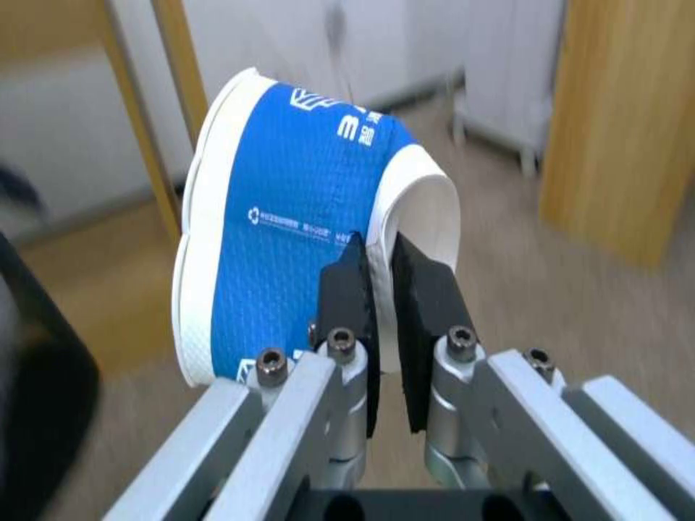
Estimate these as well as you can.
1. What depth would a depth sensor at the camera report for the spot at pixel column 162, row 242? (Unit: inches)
29.9 inches
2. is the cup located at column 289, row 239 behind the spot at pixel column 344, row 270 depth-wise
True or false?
true
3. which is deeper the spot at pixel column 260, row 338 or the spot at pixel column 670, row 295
the spot at pixel column 670, row 295
